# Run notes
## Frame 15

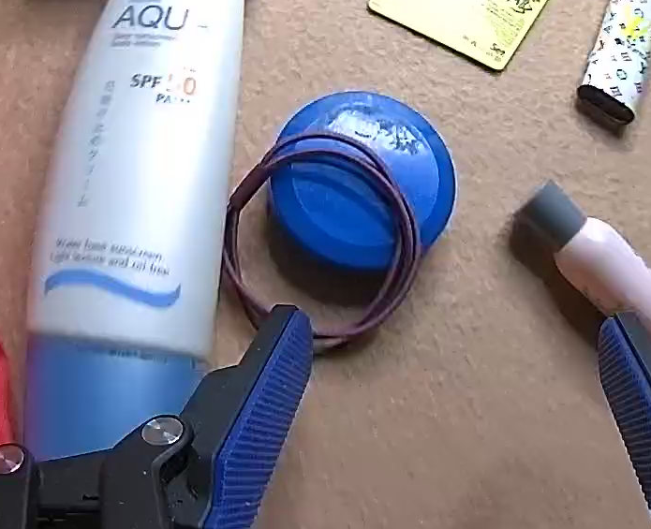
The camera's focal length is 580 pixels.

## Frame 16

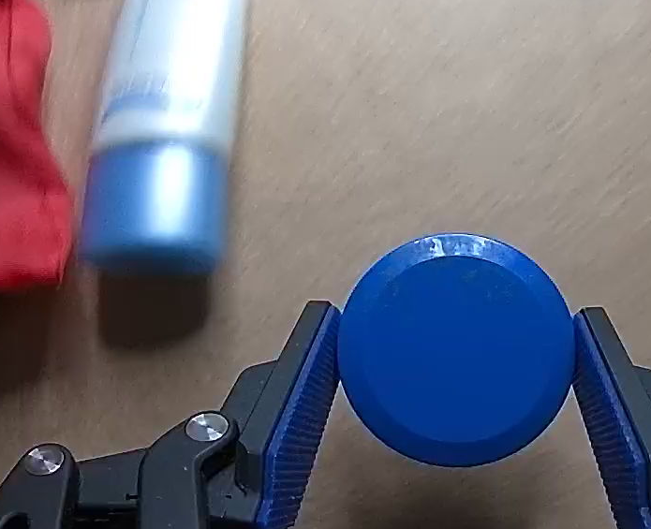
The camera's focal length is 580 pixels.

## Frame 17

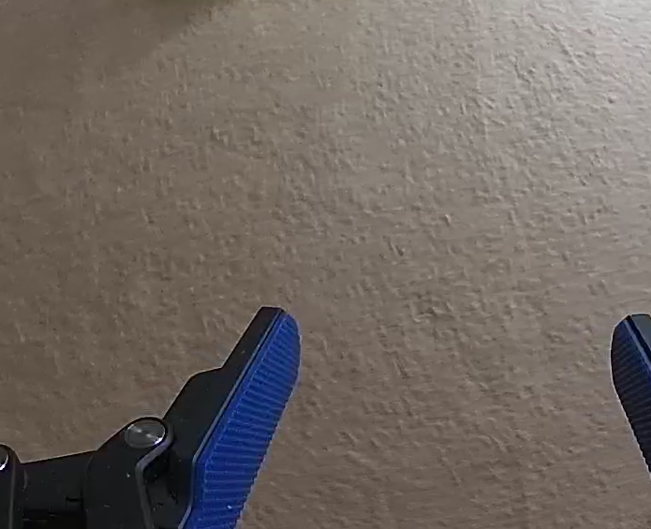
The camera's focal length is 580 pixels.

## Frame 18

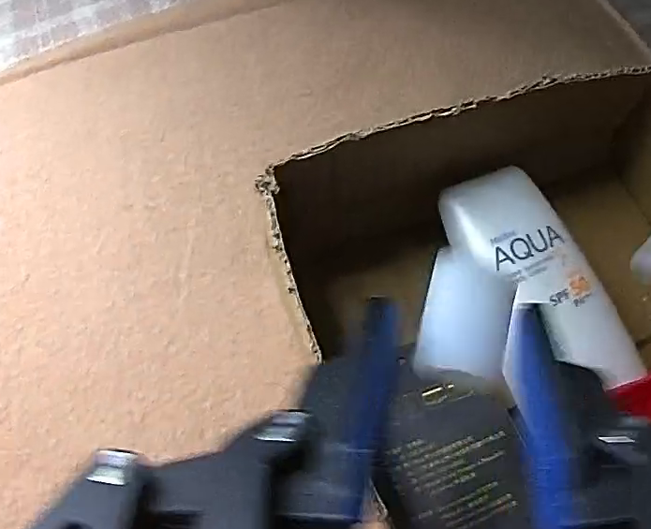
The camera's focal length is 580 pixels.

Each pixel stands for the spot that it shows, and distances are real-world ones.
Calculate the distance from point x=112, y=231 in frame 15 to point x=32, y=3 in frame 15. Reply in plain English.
The real-world distance between point x=112, y=231 in frame 15 and point x=32, y=3 in frame 15 is approximately 4.4 in.

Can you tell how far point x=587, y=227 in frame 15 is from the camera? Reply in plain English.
The z-distance from the camera to point x=587, y=227 in frame 15 is 6.5 in.

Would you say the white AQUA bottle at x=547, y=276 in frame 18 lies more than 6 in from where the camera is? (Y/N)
Y

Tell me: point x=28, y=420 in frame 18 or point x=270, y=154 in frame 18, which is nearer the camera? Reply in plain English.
Of point x=28, y=420 in frame 18 and point x=270, y=154 in frame 18, the lower depth value goes to point x=28, y=420 in frame 18.

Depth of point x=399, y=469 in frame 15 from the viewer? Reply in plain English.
The distance between the camera and point x=399, y=469 in frame 15 comes out to 6.4 in.

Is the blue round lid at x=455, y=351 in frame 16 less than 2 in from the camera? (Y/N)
N

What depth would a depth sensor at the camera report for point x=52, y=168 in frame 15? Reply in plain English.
The estimated depth of point x=52, y=168 in frame 15 from the camera is 5.8 in.

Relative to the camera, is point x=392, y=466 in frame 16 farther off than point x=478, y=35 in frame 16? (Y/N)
N

